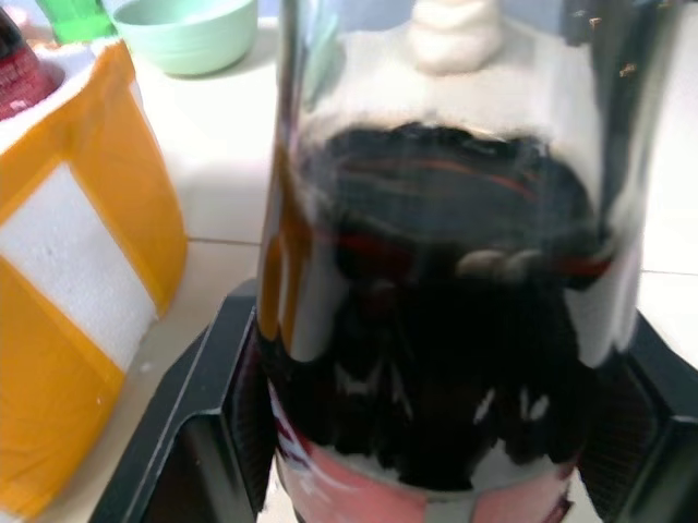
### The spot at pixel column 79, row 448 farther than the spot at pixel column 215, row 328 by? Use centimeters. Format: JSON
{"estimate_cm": 7.1}

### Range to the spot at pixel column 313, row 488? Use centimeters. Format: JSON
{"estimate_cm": 6.2}

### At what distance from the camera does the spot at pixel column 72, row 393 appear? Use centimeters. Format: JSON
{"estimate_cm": 13.4}

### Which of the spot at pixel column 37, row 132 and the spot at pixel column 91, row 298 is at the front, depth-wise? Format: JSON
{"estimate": "spot at pixel column 37, row 132"}

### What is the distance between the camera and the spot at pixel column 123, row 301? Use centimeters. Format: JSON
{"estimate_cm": 15.8}

